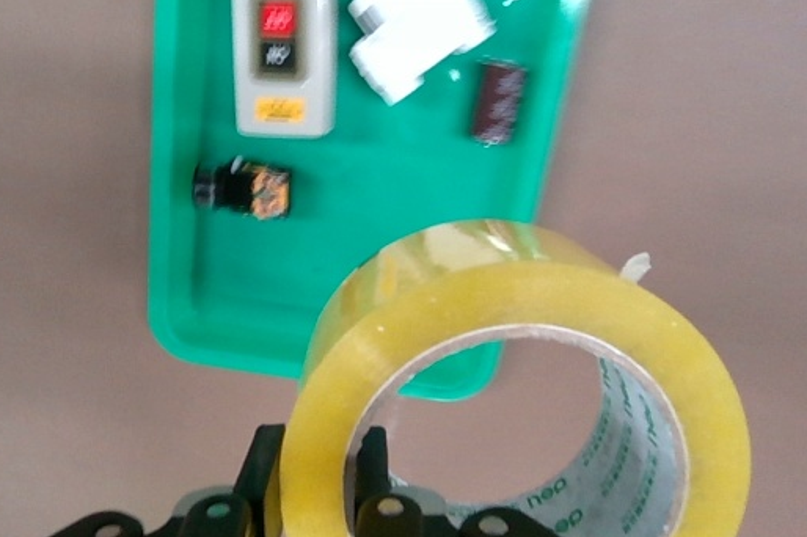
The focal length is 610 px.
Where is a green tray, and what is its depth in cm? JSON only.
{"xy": [241, 286], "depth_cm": 47.4}
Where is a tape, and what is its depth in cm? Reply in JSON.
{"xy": [649, 498], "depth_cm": 14.8}
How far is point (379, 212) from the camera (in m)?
0.45
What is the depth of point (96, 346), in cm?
50.3
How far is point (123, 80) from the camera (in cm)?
42.6
